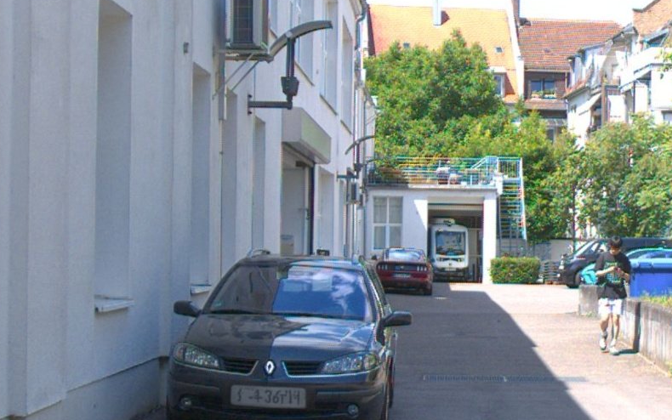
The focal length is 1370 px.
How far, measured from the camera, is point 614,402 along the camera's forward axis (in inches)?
586

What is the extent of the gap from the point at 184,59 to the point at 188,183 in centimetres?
115

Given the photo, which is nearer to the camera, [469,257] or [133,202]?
[133,202]

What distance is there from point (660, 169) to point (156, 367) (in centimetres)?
5399

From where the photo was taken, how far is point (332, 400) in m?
10.3

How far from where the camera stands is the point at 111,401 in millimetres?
10898

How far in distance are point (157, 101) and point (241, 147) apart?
5.06 meters

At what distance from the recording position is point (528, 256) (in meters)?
70.0

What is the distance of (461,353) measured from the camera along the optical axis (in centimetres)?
2105

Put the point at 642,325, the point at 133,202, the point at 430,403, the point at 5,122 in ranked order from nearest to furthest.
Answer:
the point at 5,122 < the point at 133,202 < the point at 430,403 < the point at 642,325

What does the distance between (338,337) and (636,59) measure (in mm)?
67240

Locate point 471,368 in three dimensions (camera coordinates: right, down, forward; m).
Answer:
(1.85, 2.07, 18.71)

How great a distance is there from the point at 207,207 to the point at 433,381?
12.2 feet

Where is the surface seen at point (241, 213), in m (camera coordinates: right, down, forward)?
(-1.19, 0.05, 17.66)

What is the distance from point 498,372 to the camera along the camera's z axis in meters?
18.0

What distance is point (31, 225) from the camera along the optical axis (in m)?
8.42

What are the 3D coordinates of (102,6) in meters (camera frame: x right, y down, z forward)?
(-1.76, -1.47, 10.66)

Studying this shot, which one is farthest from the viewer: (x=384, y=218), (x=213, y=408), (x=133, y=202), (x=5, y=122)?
(x=384, y=218)

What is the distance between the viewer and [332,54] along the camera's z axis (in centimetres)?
3580

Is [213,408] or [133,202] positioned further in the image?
[133,202]

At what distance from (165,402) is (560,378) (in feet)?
20.7

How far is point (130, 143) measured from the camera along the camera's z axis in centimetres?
1162

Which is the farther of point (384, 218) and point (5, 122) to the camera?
point (384, 218)
